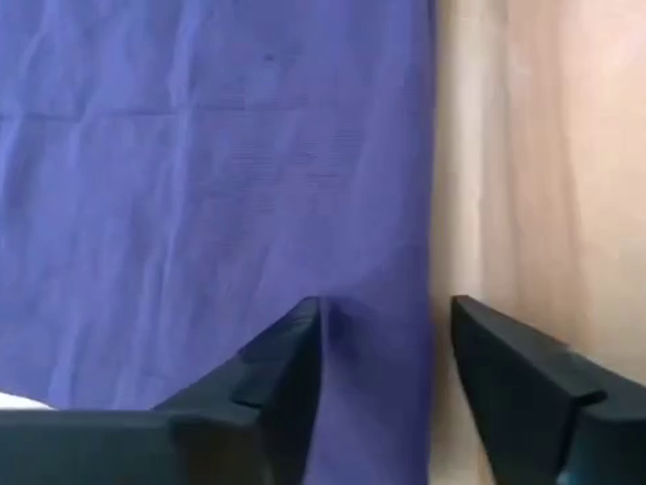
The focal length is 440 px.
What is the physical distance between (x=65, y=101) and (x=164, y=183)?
0.07m

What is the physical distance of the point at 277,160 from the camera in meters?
0.14

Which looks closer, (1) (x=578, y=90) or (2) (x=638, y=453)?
(2) (x=638, y=453)

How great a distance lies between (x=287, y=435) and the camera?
0.07 metres

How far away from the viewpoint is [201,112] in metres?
0.15

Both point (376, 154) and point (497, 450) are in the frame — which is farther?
point (376, 154)

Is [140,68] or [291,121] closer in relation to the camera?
[291,121]

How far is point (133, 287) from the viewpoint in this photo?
0.507ft

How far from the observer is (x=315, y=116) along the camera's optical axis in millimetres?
137

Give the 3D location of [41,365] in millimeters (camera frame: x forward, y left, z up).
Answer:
(167, 106, -46)

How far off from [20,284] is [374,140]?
15.3 cm

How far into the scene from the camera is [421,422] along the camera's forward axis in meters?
0.11

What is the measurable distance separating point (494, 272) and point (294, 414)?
63 mm

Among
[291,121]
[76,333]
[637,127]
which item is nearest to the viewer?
[637,127]

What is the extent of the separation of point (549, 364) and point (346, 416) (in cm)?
6.1

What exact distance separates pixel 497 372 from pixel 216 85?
13.0cm

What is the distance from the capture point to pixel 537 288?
0.340 feet

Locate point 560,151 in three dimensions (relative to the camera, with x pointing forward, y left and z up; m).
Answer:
(0.108, -0.060, 0.023)

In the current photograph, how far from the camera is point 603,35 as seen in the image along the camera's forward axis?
0.11 metres

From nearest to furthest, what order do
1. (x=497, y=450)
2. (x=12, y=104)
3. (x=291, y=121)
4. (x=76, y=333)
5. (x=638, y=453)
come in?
(x=638, y=453), (x=497, y=450), (x=291, y=121), (x=76, y=333), (x=12, y=104)

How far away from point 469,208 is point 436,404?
0.05 meters

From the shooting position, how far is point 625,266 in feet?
0.32

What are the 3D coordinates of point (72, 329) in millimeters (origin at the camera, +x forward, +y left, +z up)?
(164, 92, -32)
